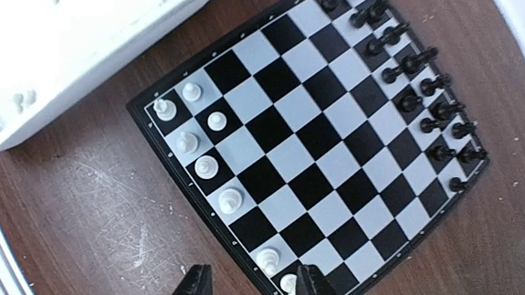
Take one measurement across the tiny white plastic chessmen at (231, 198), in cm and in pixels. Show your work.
Real size ~ 2.3 cm
Opposite edges: (220, 210), (239, 191)
Size in pixels = sqrt((239 - 220)**2 + (210 - 191)**2) = 27 px
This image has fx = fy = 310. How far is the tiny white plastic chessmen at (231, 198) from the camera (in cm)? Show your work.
Distance from the camera = focal length * real size / size in pixels = 310 * 2.3 / 27 = 26.4 cm
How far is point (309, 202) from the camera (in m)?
0.263
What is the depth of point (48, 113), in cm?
22.3
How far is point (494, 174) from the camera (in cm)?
29.3
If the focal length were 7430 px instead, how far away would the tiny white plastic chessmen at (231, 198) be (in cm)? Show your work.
Distance from the camera = focal length * real size / size in pixels = 7430 * 2.3 / 27 = 632.9 cm
